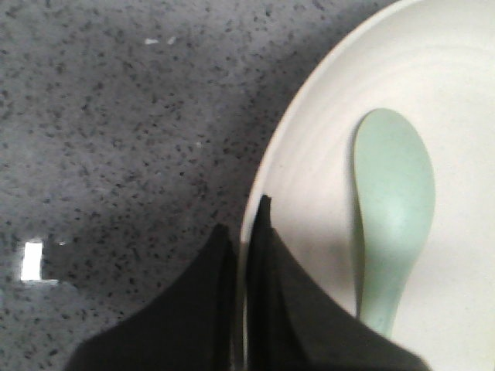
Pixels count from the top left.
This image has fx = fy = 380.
Q: how far the plate at <418, 59> from the green spoon at <392, 164>
A: Measured in 3D, the distance from the plate at <418, 59> to the green spoon at <392, 164> is 4.8cm.
Q: How far does the green spoon extend at its longest?
A: The object referred to as the green spoon is roughly 8.8cm long.
Q: Camera-to-plate range?
A: The plate lies at roughly 17.0cm from the camera.
